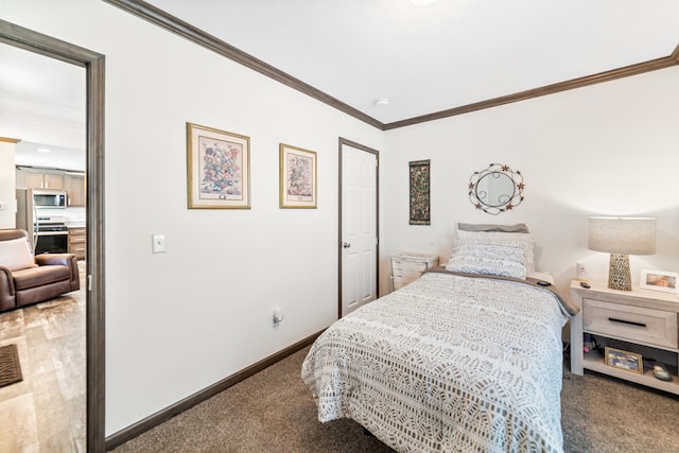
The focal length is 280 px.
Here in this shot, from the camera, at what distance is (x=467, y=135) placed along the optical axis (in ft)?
10.4

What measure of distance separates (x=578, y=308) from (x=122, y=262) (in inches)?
124

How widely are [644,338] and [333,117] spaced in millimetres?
3165

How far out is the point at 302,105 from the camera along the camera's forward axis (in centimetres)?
265

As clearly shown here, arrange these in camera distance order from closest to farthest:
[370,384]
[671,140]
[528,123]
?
[370,384]
[671,140]
[528,123]

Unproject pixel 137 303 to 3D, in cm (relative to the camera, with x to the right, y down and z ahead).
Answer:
(-118, 45, 163)

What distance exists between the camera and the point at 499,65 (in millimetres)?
2291

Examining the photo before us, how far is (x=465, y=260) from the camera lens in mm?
2604

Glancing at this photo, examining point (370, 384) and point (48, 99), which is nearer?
point (370, 384)

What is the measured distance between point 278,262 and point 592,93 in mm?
3194

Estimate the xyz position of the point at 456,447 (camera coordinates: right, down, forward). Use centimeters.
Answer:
(44, 83, 104)

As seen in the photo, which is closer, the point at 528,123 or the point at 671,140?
the point at 671,140

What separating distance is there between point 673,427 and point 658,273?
3.55 ft

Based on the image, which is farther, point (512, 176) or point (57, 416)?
point (512, 176)

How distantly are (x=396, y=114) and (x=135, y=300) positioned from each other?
3.14 metres

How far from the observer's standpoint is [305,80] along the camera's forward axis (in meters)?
2.54

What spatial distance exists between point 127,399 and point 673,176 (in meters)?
4.19

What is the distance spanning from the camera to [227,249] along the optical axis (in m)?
2.07

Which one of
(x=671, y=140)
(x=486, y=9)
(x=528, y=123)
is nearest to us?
(x=486, y=9)

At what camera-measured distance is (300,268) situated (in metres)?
2.65

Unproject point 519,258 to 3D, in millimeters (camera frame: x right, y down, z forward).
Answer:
(1595, 282, 2473)

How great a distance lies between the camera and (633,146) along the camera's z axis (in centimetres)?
237

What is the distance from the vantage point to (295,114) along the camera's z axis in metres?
2.58
